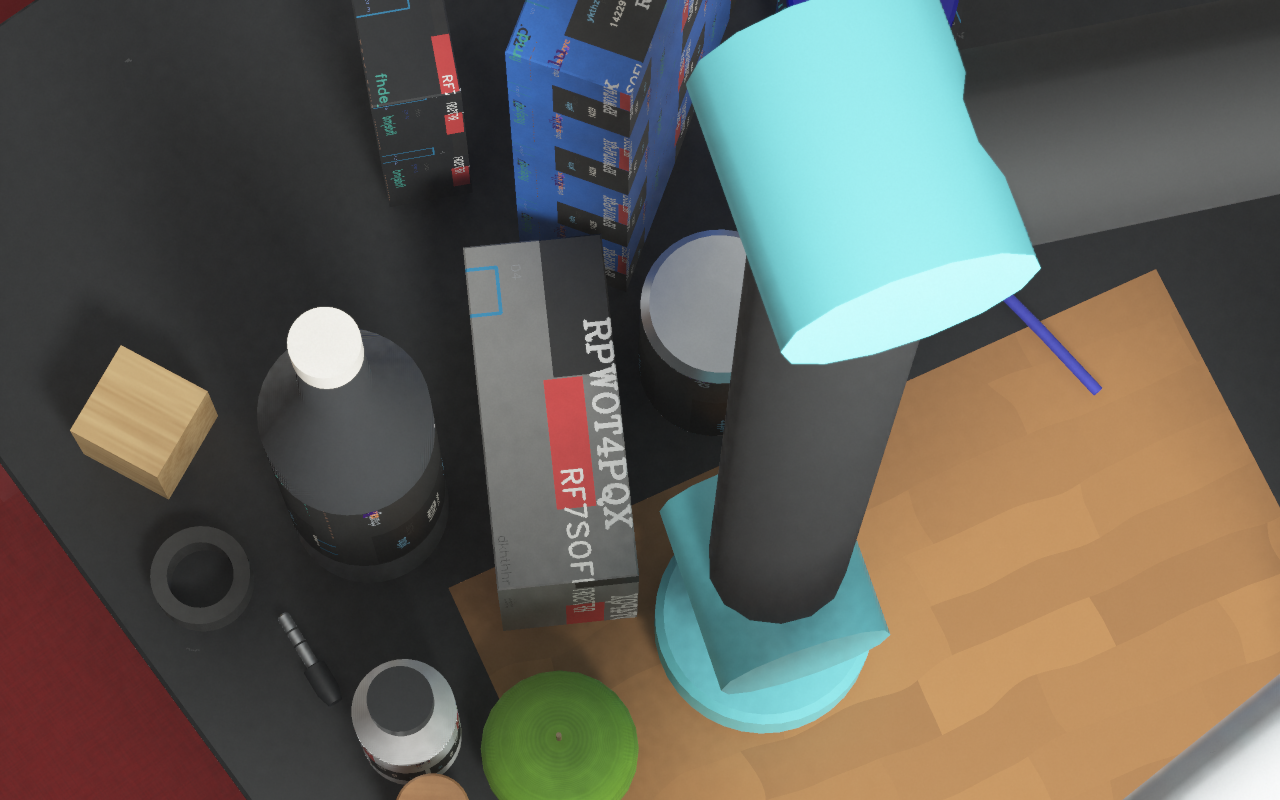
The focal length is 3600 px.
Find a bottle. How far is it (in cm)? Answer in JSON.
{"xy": [354, 448], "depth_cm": 153.0}
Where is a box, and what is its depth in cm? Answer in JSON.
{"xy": [414, 98], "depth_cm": 163.8}
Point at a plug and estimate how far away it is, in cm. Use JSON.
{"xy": [314, 668], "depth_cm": 171.4}
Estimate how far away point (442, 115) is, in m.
1.665
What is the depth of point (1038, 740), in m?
1.721
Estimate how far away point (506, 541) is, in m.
1.640
